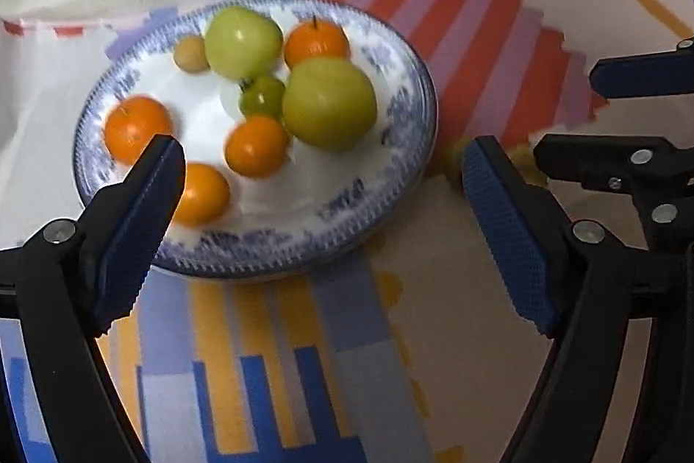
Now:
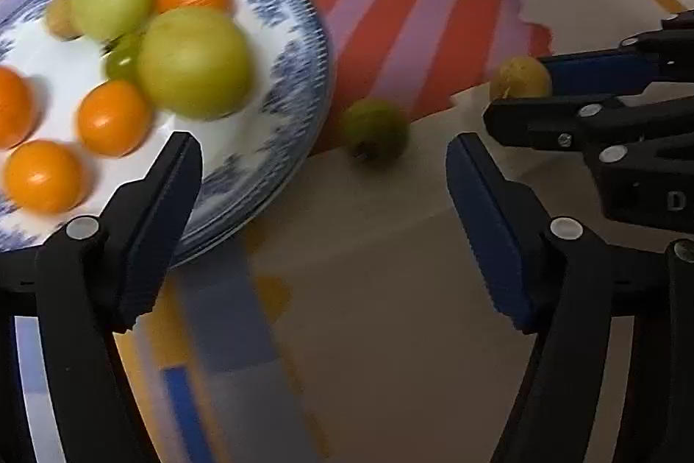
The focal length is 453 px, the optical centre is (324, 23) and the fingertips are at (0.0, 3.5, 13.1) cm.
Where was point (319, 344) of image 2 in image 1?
[424, 326]
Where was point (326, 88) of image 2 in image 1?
[431, 127]
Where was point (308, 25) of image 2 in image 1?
[415, 74]
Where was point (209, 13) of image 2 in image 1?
[344, 64]
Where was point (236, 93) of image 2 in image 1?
[363, 130]
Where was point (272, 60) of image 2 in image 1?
[387, 102]
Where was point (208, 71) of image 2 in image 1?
[344, 111]
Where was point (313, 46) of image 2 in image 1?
[419, 91]
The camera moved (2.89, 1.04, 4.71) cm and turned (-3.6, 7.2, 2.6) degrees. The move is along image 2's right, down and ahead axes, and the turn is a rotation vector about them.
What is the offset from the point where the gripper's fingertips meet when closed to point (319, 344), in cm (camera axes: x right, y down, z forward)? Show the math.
In image 1: (424, 326)
Lens distortion: too large to triangulate
Depth ≈ 12.2 cm
Right of the camera ≈ -0.2 cm
Down from the camera ≈ 10.6 cm
Offset = (right, down, depth) - fingertips = (-0.2, 10.6, 12.2) - (0.0, 3.5, 13.1) = (-0.2, 7.1, -0.9) cm
Between the fingers? no
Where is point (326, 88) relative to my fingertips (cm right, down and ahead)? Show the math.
In image 1: (431, 127)
Lens distortion: too large to triangulate
Depth ≈ 19.0 cm
Right of the camera = (x - centre x) * depth / focal length = (326 - 324) * 19.0 / 453 = 0.1 cm
Down from the camera = (y - centre y) * depth / focal length = (88 - 23) * 19.0 / 453 = 2.7 cm
Offset = (right, down, depth) - fingertips = (0.1, 2.7, 19.0) - (0.0, 3.5, 13.1) = (0.1, -0.8, 5.9) cm
Between the fingers? no
